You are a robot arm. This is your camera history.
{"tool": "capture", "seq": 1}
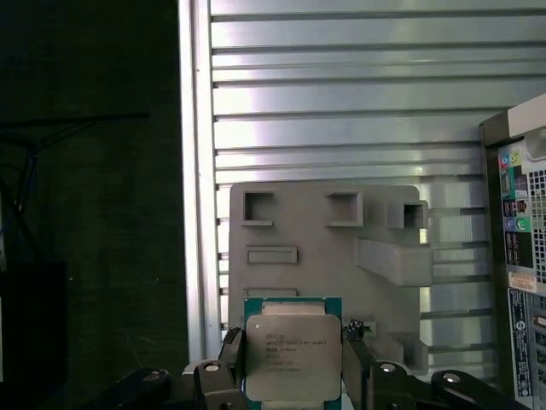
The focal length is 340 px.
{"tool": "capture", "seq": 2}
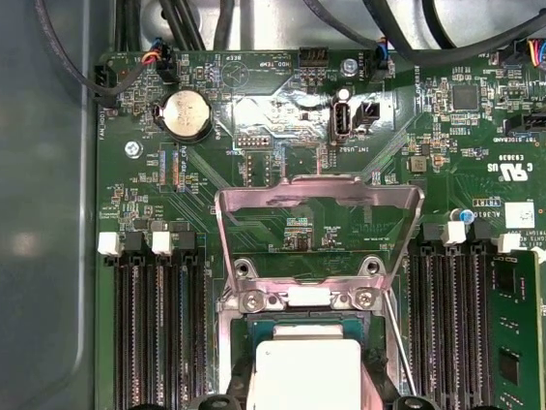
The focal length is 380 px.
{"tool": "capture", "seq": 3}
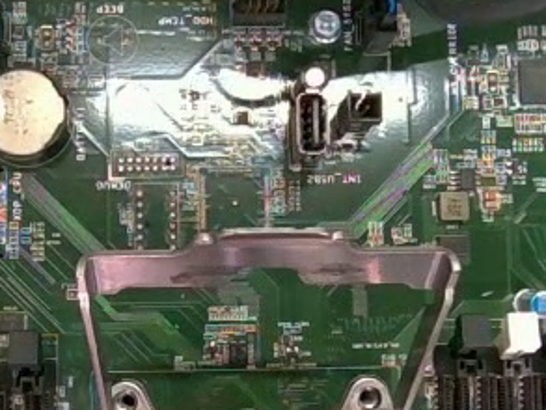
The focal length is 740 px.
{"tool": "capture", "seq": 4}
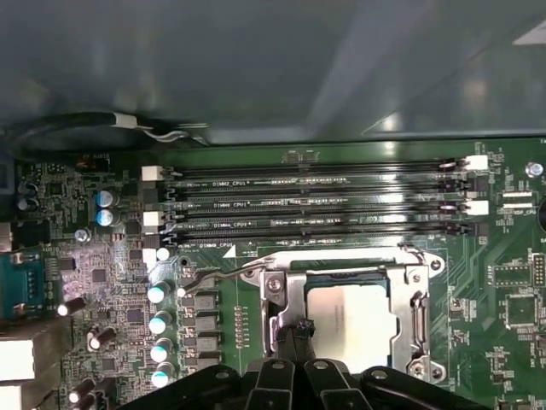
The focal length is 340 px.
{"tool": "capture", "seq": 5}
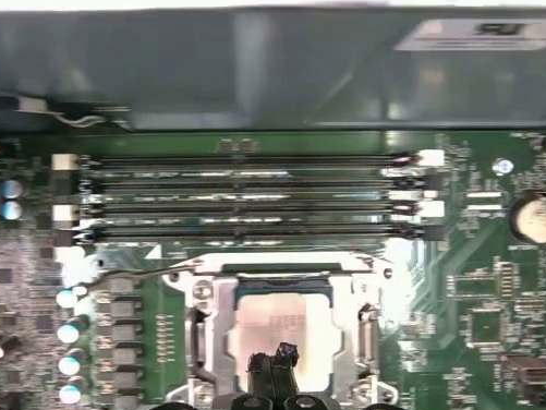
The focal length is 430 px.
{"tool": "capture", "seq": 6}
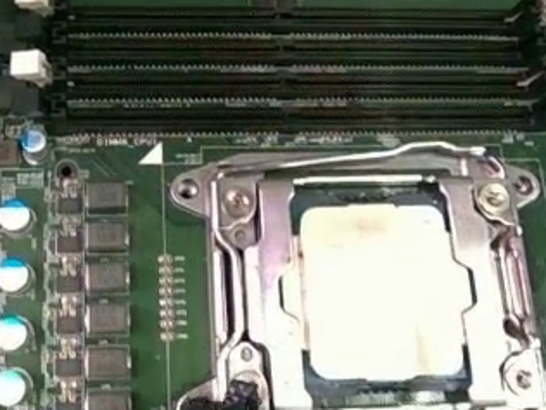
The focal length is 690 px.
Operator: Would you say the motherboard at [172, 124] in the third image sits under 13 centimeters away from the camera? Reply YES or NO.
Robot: NO
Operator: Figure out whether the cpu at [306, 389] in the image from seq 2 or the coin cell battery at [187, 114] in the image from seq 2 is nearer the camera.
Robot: The cpu
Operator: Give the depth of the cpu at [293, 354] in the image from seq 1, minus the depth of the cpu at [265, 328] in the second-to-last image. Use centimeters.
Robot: -3.6 centimeters
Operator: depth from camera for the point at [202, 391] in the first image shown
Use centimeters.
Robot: 9.5 centimeters
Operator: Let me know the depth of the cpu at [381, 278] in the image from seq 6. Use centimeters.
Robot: 18.2 centimeters
